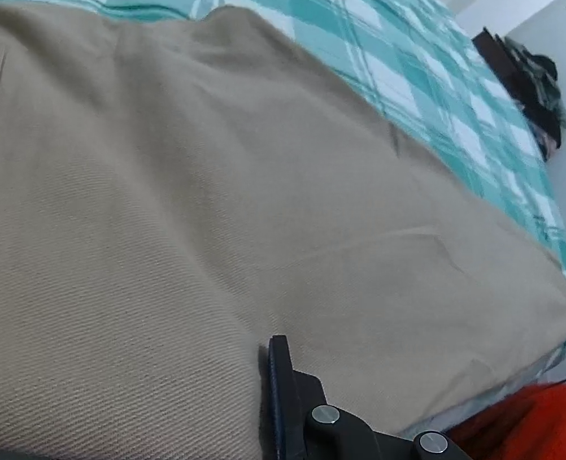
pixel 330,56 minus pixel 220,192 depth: 16.2 cm.
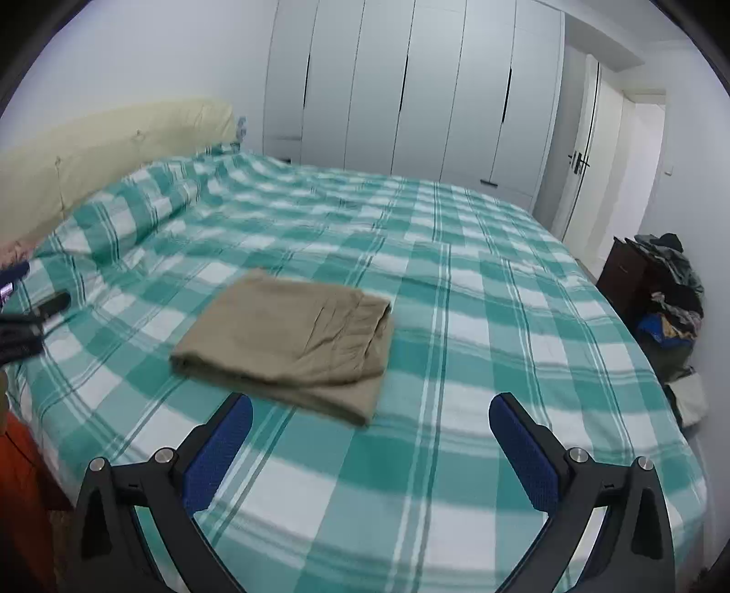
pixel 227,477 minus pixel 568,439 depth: -6.9 cm.
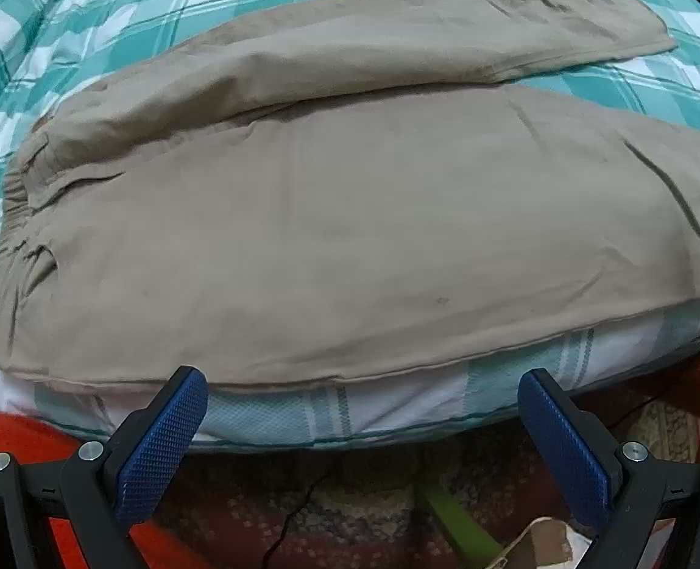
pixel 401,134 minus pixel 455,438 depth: -36.0 cm.
